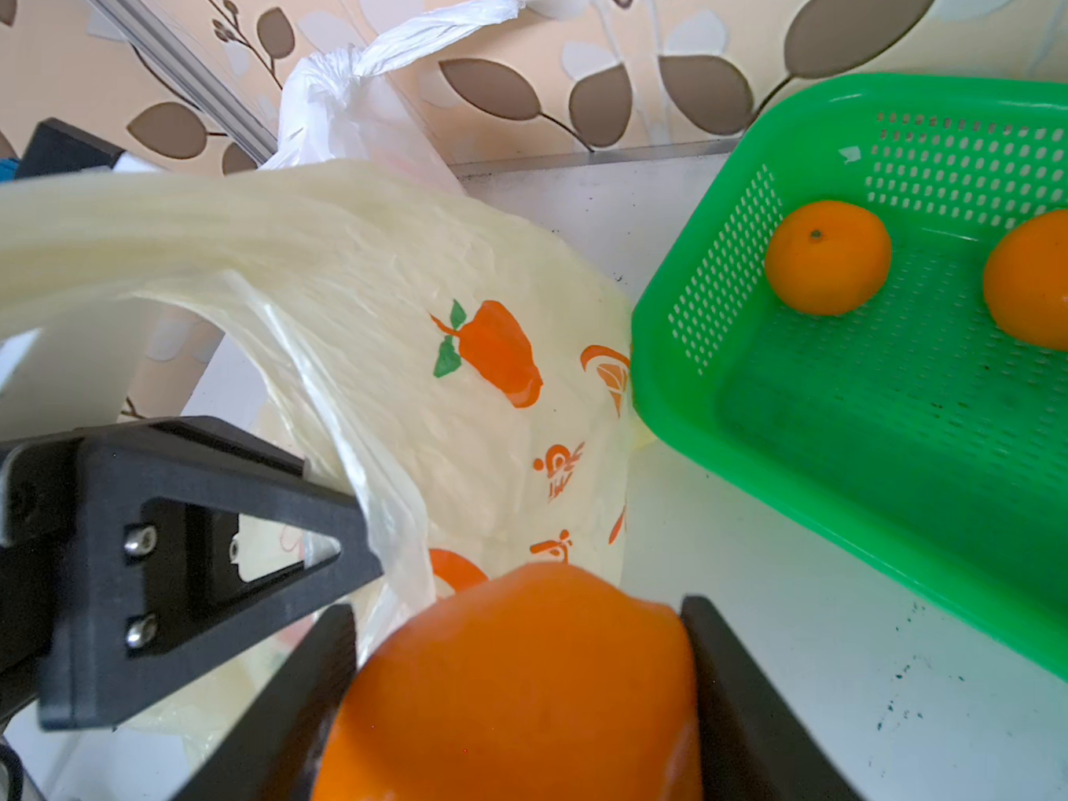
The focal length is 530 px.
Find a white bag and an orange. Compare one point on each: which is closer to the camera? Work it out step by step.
White bag: pixel (344, 118), depth ~ 43.2 cm
Orange: pixel (522, 704), depth ~ 7.4 cm
Comparison: 7.4 < 43.2
Answer: orange
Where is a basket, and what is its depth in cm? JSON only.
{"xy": [1036, 481], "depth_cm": 28.9}
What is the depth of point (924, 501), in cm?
30.7
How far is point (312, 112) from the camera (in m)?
0.428
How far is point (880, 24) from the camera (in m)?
0.392
